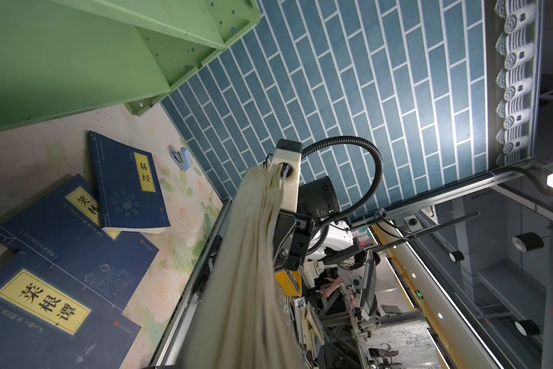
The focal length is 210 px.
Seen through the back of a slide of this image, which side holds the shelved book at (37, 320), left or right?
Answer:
right
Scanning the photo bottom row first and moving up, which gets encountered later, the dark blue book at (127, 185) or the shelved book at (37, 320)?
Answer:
the dark blue book
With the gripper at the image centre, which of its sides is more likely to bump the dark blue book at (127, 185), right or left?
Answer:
left
